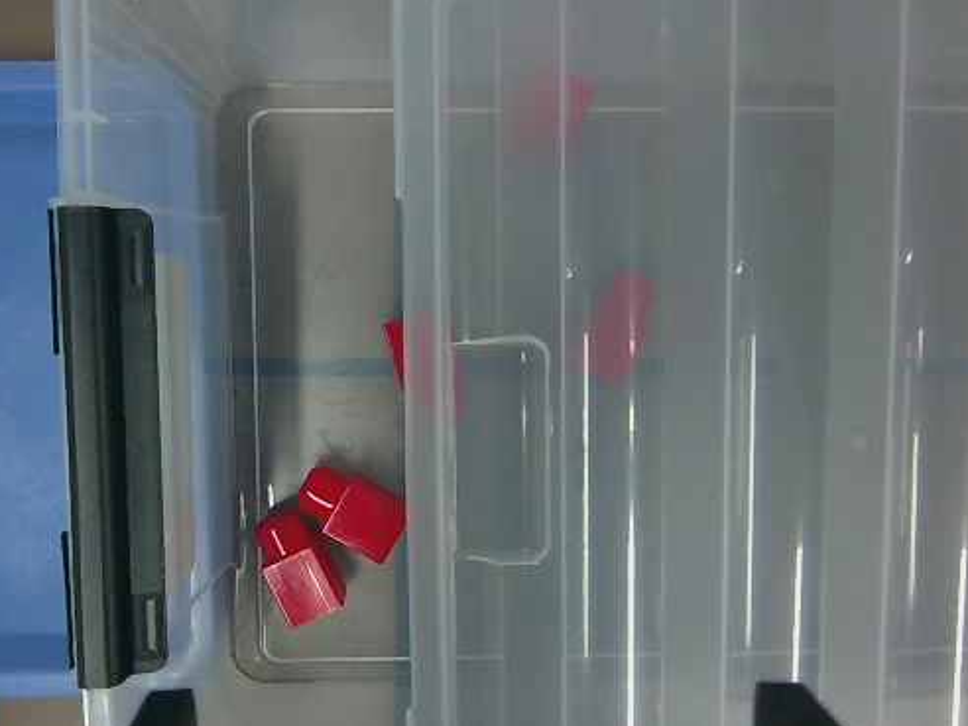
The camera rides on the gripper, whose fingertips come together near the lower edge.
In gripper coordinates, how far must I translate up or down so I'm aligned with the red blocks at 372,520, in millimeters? You'd move 51 mm down.
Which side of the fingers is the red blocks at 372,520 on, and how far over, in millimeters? 28 mm to the left or so.
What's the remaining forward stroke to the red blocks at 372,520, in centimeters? About 30.5 cm, forward only.
